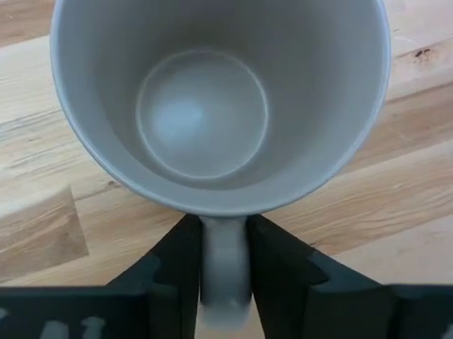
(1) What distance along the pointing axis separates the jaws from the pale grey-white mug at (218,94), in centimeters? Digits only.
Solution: 5.2
